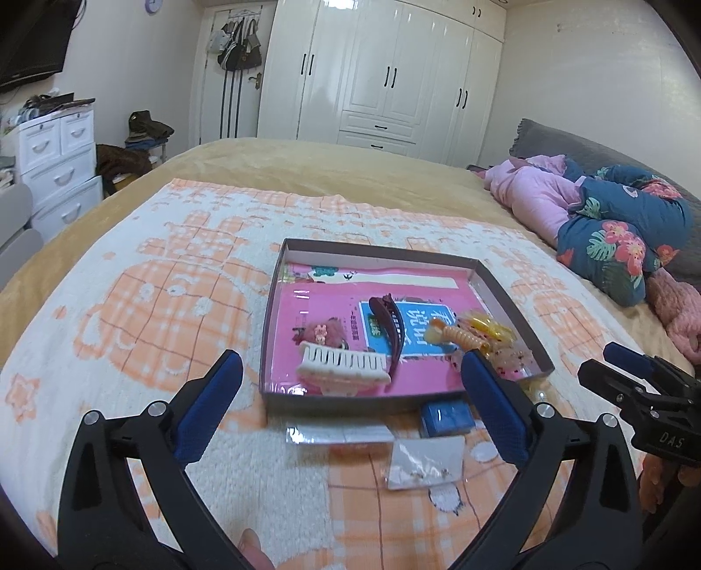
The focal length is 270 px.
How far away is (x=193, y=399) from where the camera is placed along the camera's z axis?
0.069 metres

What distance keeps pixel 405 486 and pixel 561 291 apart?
52.4cm

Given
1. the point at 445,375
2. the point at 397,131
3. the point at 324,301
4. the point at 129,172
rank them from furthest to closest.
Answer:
1. the point at 397,131
2. the point at 129,172
3. the point at 324,301
4. the point at 445,375

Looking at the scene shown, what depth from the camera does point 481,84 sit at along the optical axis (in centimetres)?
207.7

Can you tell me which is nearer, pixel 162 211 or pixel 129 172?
pixel 162 211

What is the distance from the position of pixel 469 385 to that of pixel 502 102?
10.298ft

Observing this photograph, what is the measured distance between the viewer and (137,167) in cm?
108.3

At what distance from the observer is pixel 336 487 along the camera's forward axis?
0.482 feet

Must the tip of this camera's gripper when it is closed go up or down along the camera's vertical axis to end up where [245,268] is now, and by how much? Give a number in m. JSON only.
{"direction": "up", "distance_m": 0.049}

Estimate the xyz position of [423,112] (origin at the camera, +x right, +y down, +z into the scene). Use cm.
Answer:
(73.4, -167.4, 227.6)

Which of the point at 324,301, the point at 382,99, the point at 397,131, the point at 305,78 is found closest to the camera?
the point at 324,301

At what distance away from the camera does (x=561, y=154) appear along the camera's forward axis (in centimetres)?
124.1

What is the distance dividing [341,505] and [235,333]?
0.186 m

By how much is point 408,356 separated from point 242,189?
1.733ft

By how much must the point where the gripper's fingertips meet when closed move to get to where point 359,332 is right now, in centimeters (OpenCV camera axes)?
(1.1, 2.2, 15.2)

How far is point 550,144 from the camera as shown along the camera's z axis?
1.367m

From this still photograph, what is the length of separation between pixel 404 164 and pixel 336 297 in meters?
1.211

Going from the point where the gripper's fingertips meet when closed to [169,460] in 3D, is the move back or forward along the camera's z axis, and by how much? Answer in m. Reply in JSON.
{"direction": "back", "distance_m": 0.088}

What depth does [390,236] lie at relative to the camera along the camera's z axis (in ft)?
1.588

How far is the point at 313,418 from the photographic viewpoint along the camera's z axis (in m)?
0.187

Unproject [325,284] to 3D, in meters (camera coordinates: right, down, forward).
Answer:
(-0.031, 0.007, 0.342)

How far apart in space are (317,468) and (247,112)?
10.706 ft

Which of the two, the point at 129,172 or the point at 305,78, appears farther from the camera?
the point at 305,78

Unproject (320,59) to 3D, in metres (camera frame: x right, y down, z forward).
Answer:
(-0.269, -2.028, 1.883)

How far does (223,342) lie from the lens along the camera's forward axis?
237 mm

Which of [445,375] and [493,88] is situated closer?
[445,375]

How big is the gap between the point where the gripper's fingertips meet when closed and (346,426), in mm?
89
